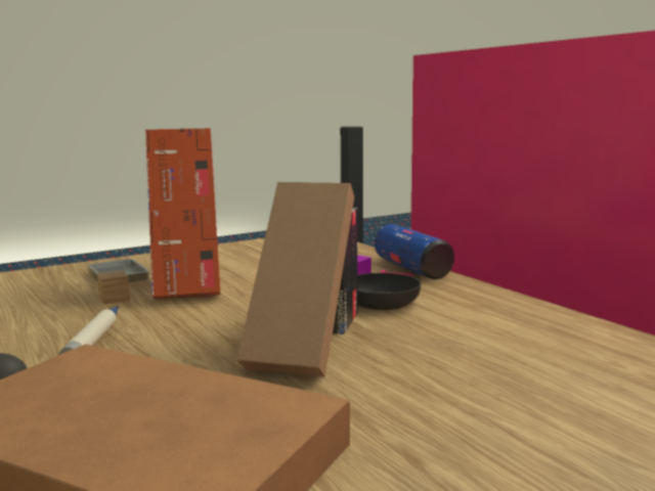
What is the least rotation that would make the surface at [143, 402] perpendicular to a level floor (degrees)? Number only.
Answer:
90
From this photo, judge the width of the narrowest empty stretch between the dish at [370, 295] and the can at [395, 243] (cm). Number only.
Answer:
6
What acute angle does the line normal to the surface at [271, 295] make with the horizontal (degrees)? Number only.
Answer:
41
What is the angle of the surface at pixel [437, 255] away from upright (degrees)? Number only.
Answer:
0
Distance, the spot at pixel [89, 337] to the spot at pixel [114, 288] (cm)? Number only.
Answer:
16
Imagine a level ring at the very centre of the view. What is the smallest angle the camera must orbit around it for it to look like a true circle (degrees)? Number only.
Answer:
77
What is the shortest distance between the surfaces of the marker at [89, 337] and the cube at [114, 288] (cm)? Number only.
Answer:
5
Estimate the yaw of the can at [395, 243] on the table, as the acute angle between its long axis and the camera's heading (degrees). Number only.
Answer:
24
